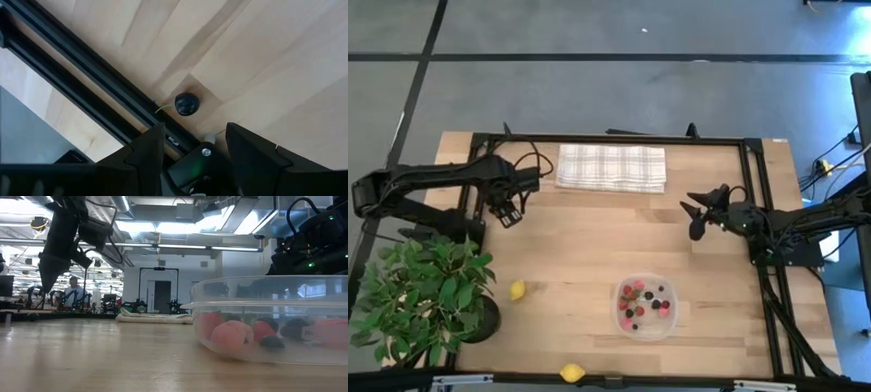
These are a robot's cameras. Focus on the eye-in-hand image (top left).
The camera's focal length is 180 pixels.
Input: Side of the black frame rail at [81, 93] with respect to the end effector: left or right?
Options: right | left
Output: left
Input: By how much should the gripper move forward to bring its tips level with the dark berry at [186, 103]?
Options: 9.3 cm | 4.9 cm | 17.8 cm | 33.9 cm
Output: 4.9 cm
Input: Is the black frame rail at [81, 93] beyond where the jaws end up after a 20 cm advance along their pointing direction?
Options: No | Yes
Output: No
